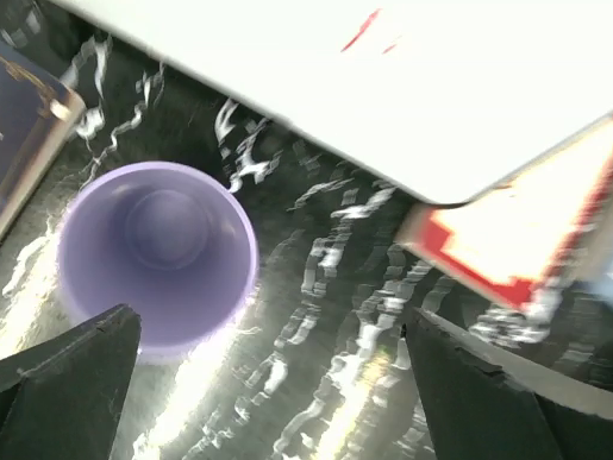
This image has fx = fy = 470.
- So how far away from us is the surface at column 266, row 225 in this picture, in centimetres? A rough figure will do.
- Maybe 34 centimetres.
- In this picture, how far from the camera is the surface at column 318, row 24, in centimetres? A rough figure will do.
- Its depth is about 25 centimetres.
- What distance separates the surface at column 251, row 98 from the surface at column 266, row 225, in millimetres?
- 90 millimetres or so.
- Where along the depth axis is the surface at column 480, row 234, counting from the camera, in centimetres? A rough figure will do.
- Somewhere near 37 centimetres.
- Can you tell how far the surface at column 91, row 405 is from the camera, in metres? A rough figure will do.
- 0.11 metres, roughly.
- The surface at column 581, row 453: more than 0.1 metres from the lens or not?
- No
